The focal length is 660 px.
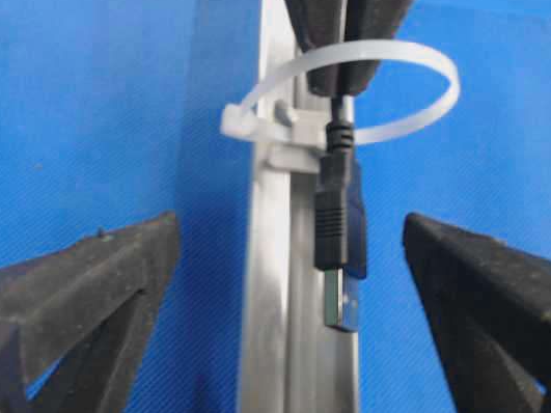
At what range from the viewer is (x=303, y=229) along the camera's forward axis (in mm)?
188

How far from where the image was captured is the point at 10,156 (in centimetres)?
20.5

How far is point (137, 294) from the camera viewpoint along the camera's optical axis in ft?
0.444

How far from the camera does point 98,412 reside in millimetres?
116

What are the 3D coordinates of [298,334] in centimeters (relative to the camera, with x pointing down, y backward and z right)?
(3.3, -17.2, 0.6)

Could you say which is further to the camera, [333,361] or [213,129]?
[213,129]

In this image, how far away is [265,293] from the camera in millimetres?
174

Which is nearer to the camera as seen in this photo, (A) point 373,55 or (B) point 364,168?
(A) point 373,55

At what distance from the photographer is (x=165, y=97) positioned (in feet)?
0.730

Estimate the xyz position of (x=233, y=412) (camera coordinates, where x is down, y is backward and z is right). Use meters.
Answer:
(0.055, -0.178, -0.011)

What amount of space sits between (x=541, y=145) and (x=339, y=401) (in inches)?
4.97

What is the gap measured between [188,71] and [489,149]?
108 millimetres

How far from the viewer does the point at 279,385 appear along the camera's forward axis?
16.5 centimetres

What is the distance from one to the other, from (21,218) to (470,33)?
17.7 centimetres

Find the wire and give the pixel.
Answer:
(338, 220)

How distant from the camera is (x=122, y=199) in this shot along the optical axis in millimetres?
203

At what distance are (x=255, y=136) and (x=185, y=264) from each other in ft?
0.145

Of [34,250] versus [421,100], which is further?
[421,100]
